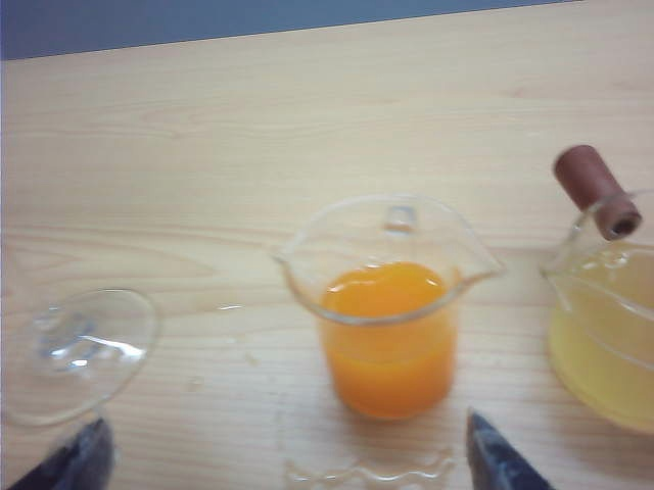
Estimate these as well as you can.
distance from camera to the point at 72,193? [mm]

328

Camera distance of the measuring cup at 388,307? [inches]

6.1

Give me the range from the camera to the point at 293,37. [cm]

50.8

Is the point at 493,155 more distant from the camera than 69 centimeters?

no

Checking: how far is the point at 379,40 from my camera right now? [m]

0.461

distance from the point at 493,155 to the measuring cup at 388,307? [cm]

16.7

